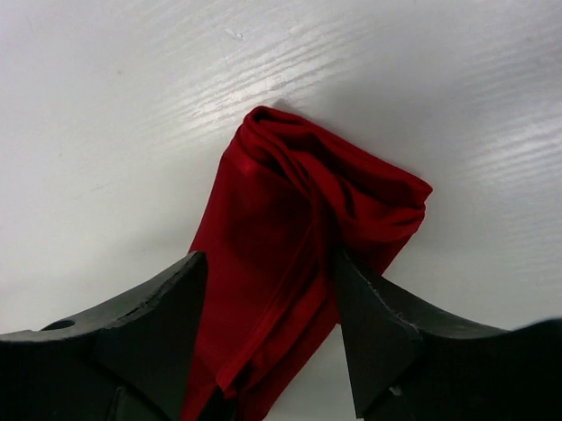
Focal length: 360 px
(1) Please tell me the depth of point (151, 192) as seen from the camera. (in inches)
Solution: 7.4 inches
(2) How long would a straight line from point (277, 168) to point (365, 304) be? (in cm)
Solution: 7.3 centimetres
